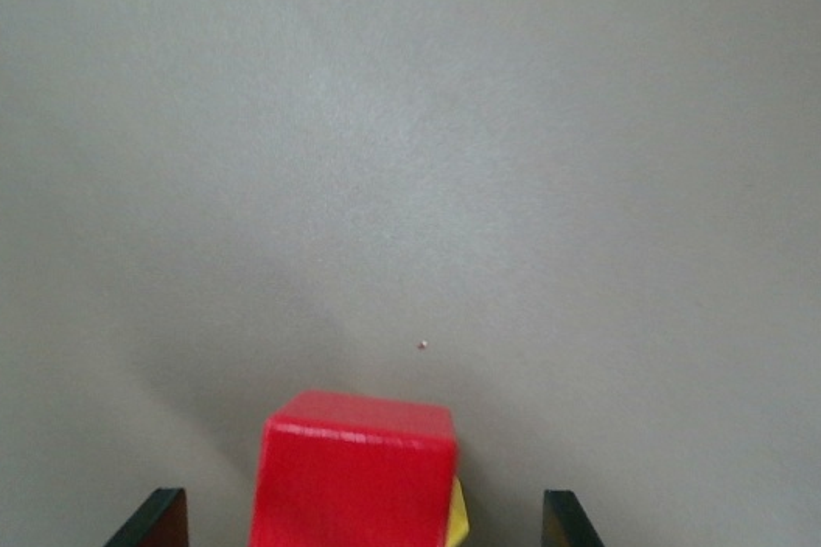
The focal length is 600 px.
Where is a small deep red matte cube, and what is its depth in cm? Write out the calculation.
Position in the image: (356, 470)
Edges: (255, 498), (446, 521)
Size in the image = √((446 - 255)² + (521 - 498)²) = 192 px
Physical size ≈ 4.9 cm
Distance from the camera = focal length × physical size / size in the image = 600 × 4.9 / 192 = 15.3 cm
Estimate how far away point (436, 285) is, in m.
0.249
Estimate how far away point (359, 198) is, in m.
0.251
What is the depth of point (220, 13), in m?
0.254
